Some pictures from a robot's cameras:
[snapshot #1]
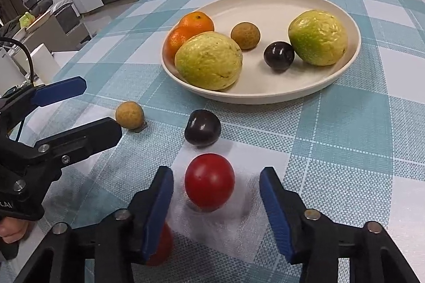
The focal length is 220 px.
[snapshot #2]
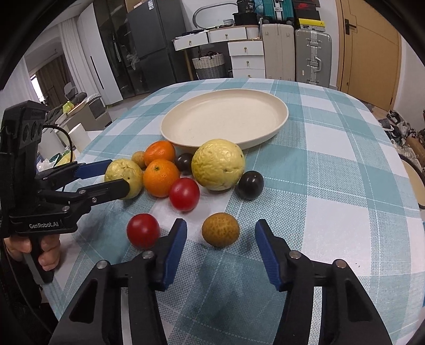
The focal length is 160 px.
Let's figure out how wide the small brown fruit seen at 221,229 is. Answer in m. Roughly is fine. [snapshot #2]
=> approx. 0.03 metres
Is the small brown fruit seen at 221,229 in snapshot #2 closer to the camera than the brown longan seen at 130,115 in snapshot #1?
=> yes
